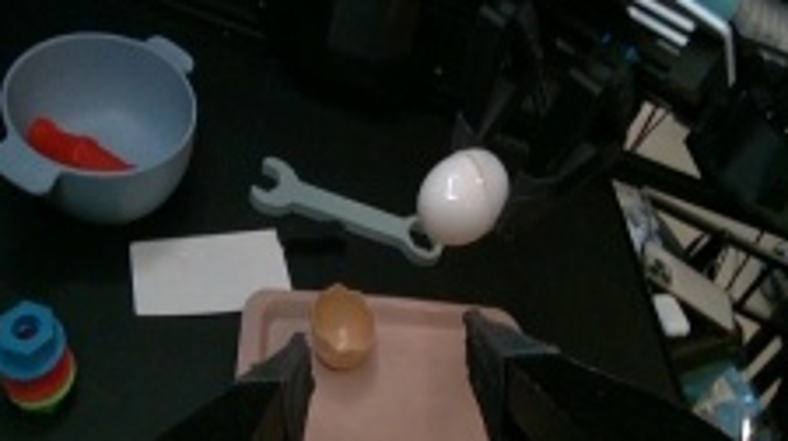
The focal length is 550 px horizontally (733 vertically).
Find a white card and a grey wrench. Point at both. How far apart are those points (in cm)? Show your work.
White card: at (211, 274), depth ≈ 37.6 cm
Grey wrench: at (316, 197), depth ≈ 44.2 cm
Offset across the image ≈ 7.9 cm
Depth offset = 44.2 - 37.6 = 6.6 cm
Straight-line distance = sqrt(offset across the image^2 + depth offset^2) = sqrt(7.9^2 + 6.6^2) = 10.3 cm
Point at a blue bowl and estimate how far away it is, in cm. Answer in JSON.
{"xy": [96, 110], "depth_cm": 39.8}
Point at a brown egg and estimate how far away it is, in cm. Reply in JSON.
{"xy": [337, 330], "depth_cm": 35.3}
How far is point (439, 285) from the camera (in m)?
0.444
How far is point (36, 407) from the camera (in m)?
0.283
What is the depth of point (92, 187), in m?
0.330
